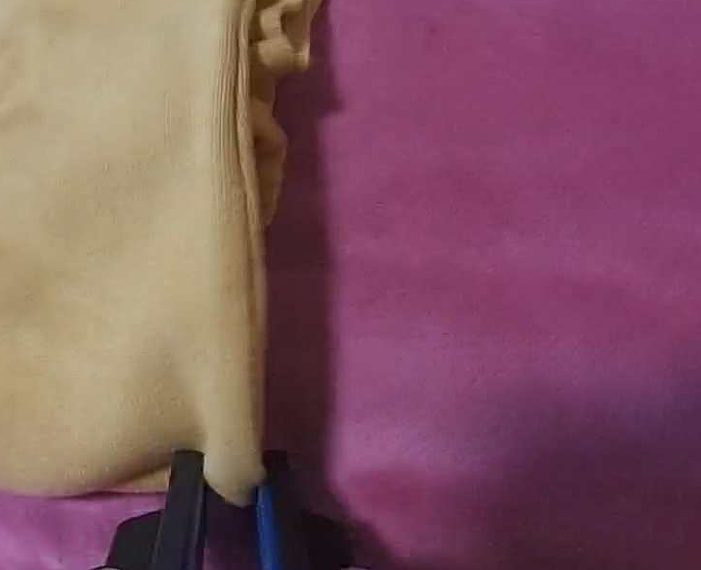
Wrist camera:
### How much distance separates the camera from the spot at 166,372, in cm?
About 10.9 cm.

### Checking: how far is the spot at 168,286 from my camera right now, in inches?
Somewhere near 4.5 in.

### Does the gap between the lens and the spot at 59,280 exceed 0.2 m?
no

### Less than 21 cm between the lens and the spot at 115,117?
yes

